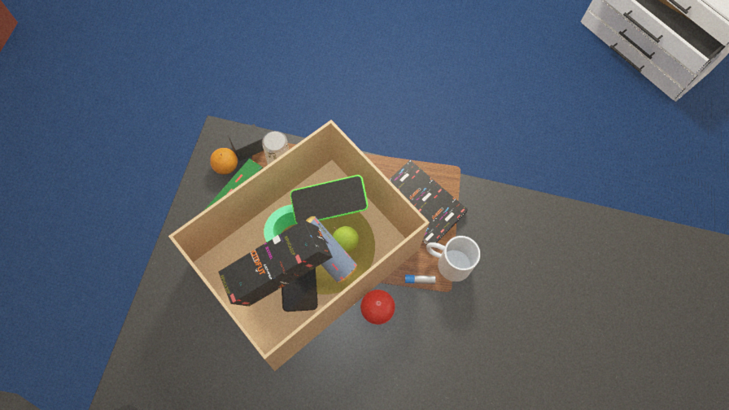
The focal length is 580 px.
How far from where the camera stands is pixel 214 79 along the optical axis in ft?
7.650

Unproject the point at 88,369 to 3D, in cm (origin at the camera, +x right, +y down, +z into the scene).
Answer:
(-89.5, 53.4, 188.5)

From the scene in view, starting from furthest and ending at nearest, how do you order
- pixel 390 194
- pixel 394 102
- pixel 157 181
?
pixel 394 102 → pixel 157 181 → pixel 390 194

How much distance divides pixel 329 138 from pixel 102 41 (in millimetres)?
1590

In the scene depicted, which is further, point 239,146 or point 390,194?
point 239,146

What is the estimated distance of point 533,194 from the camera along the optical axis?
1.354 metres

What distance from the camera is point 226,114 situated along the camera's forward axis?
227.1 cm

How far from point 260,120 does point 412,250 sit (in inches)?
48.11

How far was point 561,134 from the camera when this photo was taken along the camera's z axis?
229.1cm

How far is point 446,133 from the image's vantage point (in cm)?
227.4

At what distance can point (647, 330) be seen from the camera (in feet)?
4.066

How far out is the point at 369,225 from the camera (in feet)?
4.217

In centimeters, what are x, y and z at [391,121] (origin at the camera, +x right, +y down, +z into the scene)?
(10.7, -32.8, 228.6)

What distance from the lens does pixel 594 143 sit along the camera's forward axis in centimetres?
228.0

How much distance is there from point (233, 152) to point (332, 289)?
0.389 metres

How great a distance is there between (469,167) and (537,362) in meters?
1.117
